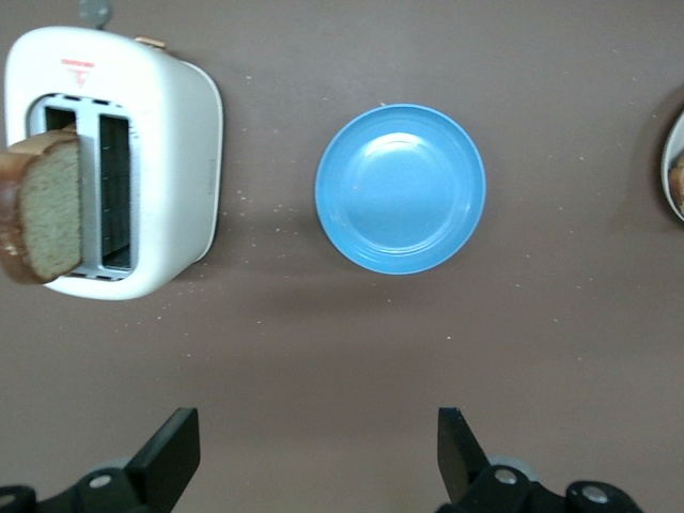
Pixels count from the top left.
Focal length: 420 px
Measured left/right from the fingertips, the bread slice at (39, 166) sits 203 mm left.
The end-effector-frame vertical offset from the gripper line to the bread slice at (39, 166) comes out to 117 mm up.
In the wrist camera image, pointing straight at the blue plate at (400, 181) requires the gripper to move up.
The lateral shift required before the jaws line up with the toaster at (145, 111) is 148 mm left.
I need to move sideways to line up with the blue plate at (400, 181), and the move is 75 mm right.
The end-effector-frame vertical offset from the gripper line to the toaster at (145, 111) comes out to 165 mm up.
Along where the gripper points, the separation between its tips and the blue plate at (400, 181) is 347 mm.
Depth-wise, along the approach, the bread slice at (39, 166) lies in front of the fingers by 132 mm.
